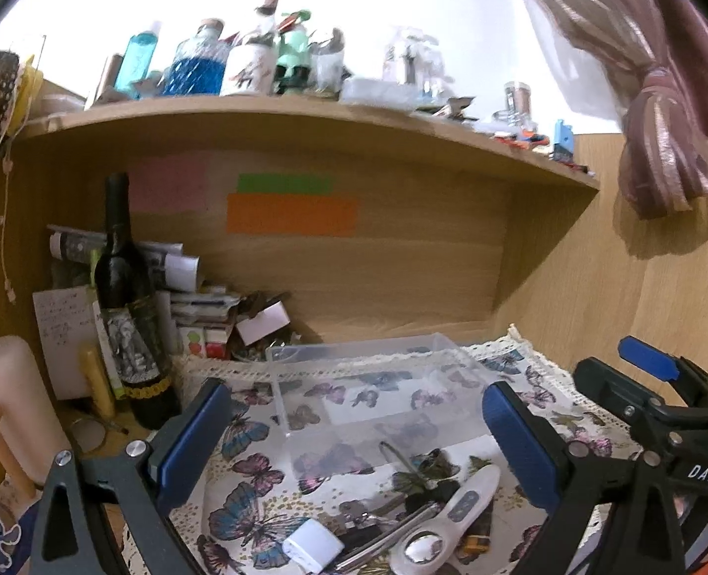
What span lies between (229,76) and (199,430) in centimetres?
29.2

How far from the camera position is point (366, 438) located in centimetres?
25.7

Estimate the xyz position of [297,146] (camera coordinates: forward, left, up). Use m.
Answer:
(0.383, 0.078, 0.195)

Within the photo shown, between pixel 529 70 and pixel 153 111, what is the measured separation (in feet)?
2.351

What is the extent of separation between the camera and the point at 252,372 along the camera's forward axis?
0.385 m

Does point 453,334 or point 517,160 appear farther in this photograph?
point 453,334

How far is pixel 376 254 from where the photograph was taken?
1.678 ft

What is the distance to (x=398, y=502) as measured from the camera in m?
0.235

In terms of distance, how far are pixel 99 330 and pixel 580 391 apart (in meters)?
0.445

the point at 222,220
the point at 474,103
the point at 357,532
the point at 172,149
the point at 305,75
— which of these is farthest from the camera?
the point at 474,103

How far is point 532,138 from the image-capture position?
0.960 ft

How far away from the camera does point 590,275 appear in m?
0.373

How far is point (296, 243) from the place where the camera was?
46.9 cm

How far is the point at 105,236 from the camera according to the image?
0.256m

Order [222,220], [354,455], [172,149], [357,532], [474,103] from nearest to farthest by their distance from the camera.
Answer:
1. [357,532]
2. [354,455]
3. [172,149]
4. [222,220]
5. [474,103]

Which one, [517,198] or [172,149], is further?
[517,198]

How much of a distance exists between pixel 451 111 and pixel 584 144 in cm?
30.8

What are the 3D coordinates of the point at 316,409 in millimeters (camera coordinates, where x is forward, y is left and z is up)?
(368, 48, -156)

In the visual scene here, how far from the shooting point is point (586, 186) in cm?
34.4

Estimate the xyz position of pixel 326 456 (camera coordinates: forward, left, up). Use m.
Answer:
(0.250, 0.026, -0.157)

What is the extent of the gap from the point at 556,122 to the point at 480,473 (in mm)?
514

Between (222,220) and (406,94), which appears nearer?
(406,94)

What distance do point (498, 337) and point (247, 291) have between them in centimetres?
50.5
